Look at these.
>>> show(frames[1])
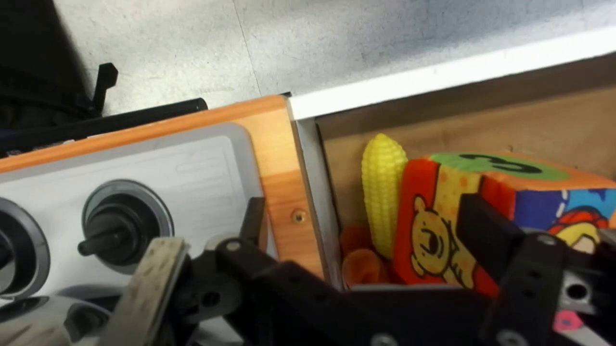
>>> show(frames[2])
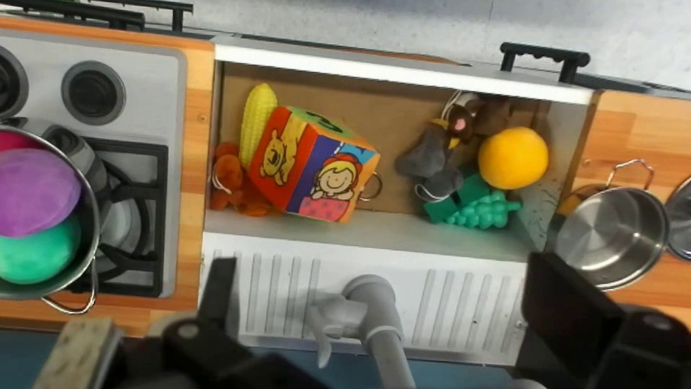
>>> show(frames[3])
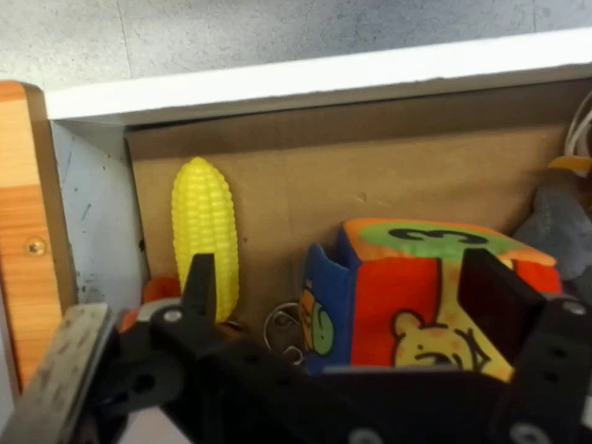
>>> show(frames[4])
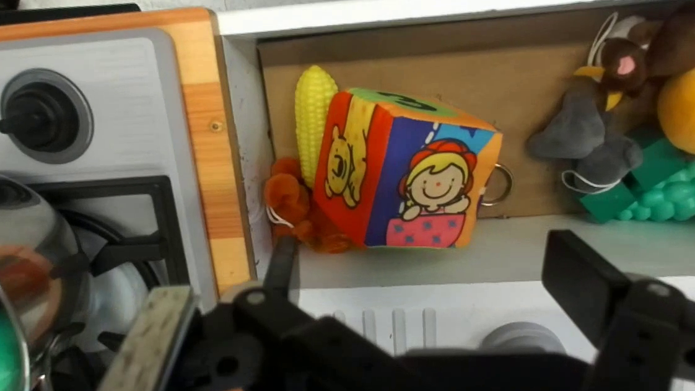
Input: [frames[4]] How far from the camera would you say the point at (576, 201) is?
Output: About 13.2 inches.
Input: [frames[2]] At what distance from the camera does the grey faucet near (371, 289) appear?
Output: About 19.8 inches.
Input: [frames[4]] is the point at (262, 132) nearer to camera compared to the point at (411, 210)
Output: No.
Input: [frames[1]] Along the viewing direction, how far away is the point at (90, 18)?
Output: About 30.4 inches.
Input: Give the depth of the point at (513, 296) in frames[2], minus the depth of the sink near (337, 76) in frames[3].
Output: 13.7 inches.
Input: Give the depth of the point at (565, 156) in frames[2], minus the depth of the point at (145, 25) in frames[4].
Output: 10.2 inches.
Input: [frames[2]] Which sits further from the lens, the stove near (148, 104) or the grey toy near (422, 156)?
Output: The grey toy.
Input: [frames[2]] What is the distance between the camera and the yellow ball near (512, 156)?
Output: About 20.3 inches.
